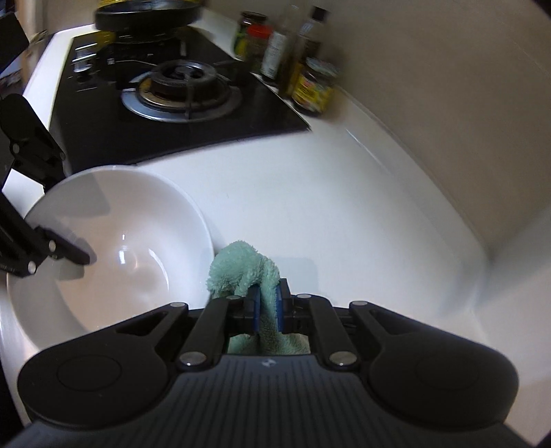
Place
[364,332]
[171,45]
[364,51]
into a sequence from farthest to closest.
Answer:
[171,45] > [364,51] > [364,332]

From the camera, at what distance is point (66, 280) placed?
17.1 cm

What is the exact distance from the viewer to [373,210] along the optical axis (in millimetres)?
343

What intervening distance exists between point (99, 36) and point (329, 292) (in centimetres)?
85.0

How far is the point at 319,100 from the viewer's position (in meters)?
0.42

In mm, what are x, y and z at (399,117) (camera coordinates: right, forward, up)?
(224, 366, 178)

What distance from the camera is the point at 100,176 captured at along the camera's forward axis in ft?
0.56

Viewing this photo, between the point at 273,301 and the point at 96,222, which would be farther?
the point at 96,222

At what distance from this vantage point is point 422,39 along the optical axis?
0.27m

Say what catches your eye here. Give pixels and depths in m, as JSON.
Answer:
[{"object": "green cloth", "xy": [245, 269], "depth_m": 0.128}]

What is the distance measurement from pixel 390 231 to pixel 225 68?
365mm

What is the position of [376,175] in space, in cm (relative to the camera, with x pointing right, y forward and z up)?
(18.1, 39.3, 7.7)

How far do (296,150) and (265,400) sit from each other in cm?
35.9

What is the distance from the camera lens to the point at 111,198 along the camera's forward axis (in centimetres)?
18.3

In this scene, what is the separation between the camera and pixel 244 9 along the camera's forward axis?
545mm

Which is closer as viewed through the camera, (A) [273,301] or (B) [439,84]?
(A) [273,301]

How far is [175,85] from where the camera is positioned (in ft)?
1.06

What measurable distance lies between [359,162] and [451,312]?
27.3cm
